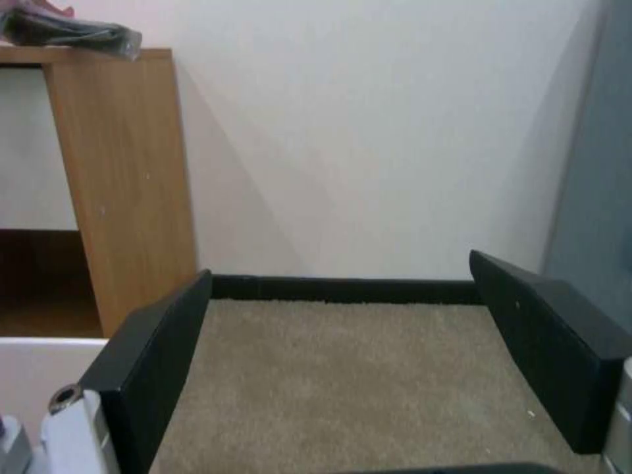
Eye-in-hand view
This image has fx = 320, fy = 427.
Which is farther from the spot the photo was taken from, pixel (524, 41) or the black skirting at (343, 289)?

the black skirting at (343, 289)

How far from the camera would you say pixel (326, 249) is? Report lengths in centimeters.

78.2 cm

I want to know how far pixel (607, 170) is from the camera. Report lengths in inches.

22.8 in

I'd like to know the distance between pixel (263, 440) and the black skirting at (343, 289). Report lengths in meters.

0.350 m

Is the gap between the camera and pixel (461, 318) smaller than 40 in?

yes

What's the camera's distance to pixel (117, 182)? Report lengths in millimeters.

468 mm

